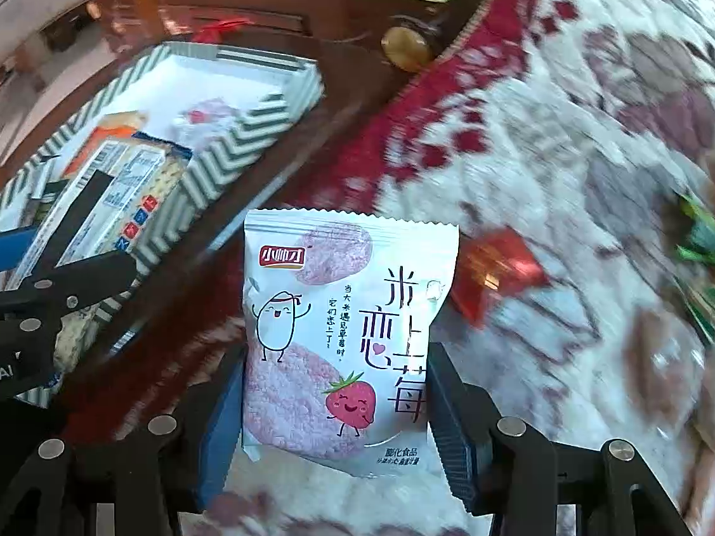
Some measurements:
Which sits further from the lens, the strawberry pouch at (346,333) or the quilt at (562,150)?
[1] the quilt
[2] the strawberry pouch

1

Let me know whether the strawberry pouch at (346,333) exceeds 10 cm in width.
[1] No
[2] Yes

1

